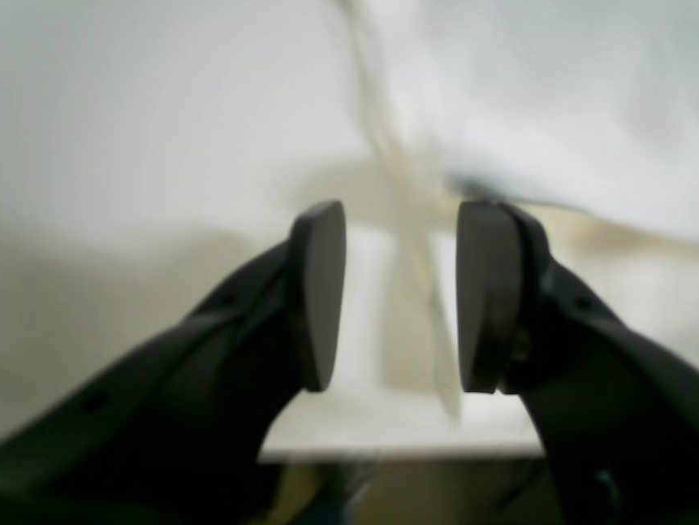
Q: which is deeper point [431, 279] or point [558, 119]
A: point [431, 279]
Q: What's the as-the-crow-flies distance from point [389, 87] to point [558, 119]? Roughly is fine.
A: approx. 0.06 m
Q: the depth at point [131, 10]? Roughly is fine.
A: approx. 0.22 m
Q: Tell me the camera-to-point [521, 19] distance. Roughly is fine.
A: approx. 0.14 m
